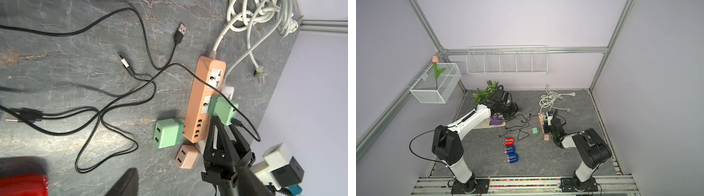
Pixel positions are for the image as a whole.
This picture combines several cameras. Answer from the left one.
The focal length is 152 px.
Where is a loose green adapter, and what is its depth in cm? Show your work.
Pixel: (168, 132)
Edge pixels: (153, 135), (183, 130)
Span in pixels = sqrt((183 - 153)**2 + (135 - 130)**2) = 30 px
Real span ~ 5.2 cm
Depth = focal length * real span / span in pixels = 152 * 5.2 / 30 = 26.3 cm
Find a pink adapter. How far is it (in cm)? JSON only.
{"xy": [187, 157], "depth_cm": 31.6}
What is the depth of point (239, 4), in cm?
30.1
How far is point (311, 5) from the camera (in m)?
0.518
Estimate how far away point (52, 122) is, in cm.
17.2
